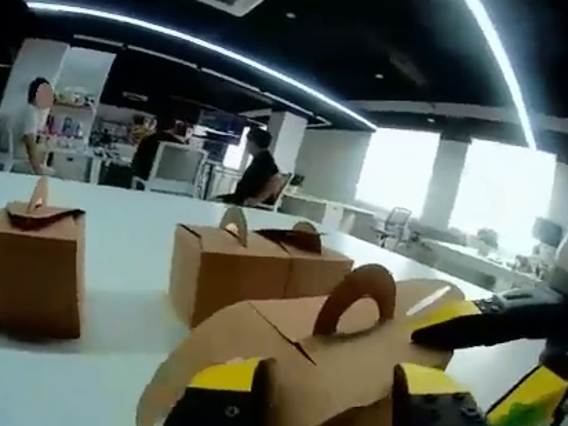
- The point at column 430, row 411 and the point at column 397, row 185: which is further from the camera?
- The point at column 397, row 185.
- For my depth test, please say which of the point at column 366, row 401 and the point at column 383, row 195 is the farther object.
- The point at column 383, row 195.
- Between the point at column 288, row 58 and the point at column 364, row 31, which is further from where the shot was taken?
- The point at column 288, row 58.
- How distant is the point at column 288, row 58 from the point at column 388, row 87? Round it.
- Roughly 5 feet.
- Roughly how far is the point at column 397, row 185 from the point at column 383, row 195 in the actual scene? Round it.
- Roughly 1 foot.
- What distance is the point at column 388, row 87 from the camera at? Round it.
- Roughly 12 feet.
